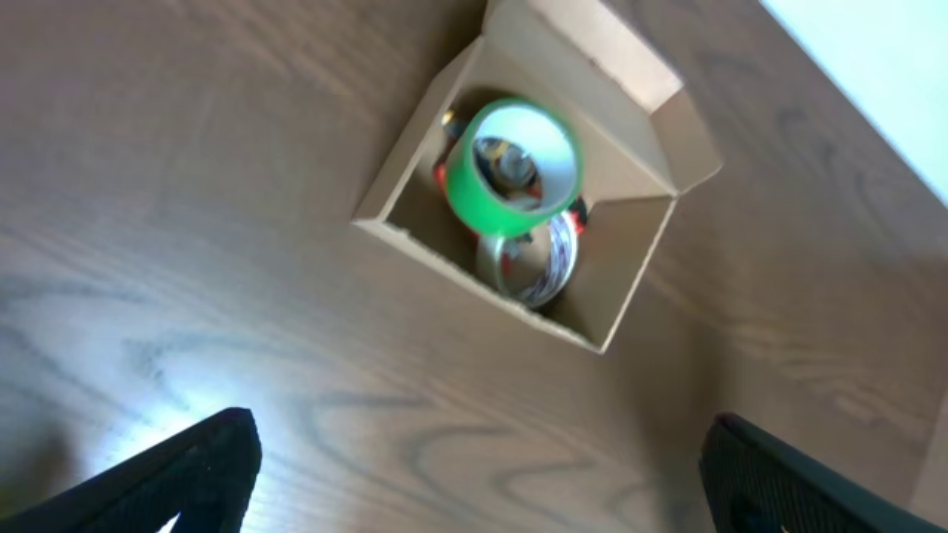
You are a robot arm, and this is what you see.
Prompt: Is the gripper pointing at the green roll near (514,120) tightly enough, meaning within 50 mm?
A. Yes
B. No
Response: A

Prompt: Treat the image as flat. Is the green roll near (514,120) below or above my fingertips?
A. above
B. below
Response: A

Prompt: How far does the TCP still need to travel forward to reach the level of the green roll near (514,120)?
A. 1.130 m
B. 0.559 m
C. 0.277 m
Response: C

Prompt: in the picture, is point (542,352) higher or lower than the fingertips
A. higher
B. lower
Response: A

